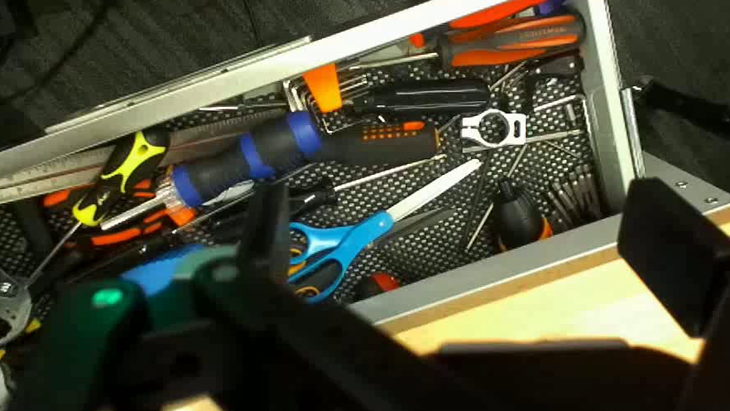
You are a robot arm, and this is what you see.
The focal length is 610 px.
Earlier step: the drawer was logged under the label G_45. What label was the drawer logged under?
The drawer was logged under the label G_45.

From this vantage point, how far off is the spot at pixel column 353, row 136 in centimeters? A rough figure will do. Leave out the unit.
50

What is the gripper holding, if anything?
Nothing clearly visible

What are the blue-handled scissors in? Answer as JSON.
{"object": "blue-handled scissors", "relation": "in", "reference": "drawer"}

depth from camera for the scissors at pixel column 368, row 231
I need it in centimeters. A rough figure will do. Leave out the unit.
54

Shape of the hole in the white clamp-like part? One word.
Round

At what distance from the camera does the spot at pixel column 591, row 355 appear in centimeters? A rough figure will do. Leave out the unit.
9

